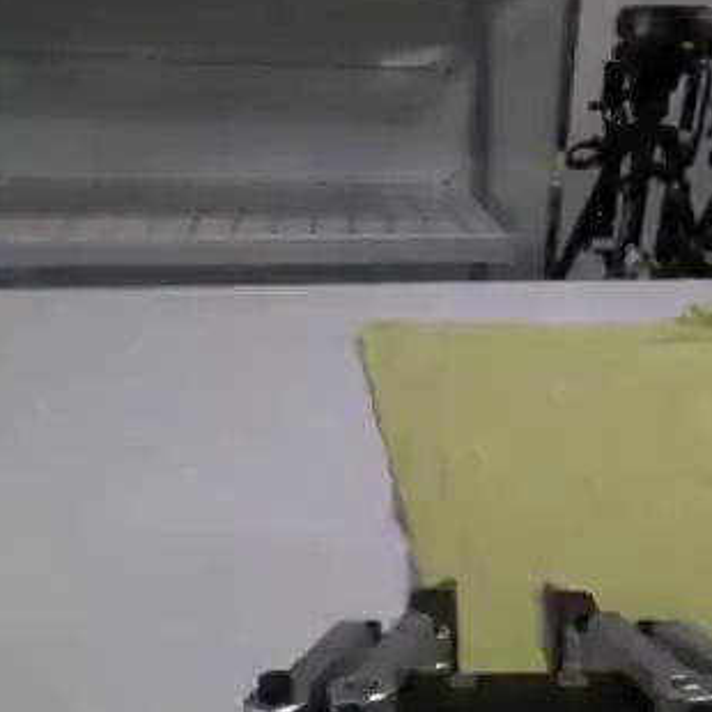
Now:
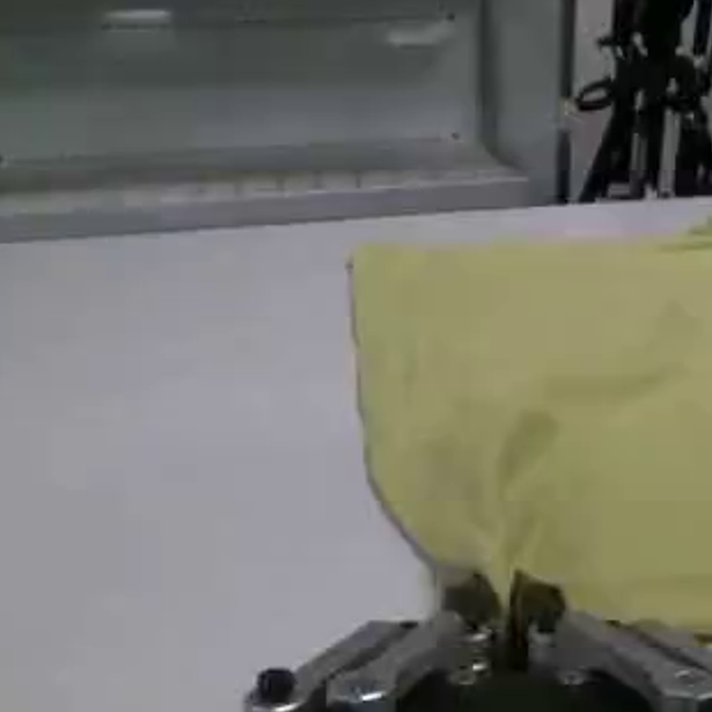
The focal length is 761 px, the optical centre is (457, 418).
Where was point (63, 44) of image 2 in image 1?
[66, 70]
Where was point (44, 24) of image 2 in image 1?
[49, 49]
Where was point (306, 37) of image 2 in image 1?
[306, 79]
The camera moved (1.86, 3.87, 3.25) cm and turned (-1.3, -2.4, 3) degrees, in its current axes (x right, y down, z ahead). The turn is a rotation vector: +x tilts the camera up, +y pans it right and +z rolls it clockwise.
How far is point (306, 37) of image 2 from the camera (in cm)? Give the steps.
In image 1: (306, 79)
Lens distortion: small
Without the rotation = (306, 79) rotated by (1.3, 2.4, -3) degrees = (320, 68)
Shift in y = 68 − 37 = 31 px
Pixels from centre = 68 − 418 = -350 px
Depth = (focal length × move down − pixels from centre × move ahead) / shift = (761 × 3.87 − (-350) × 3.25) / 31 = (2945.07 − (-1137.5)) / 31 = 4082.57 / 31 = 131.7 cm
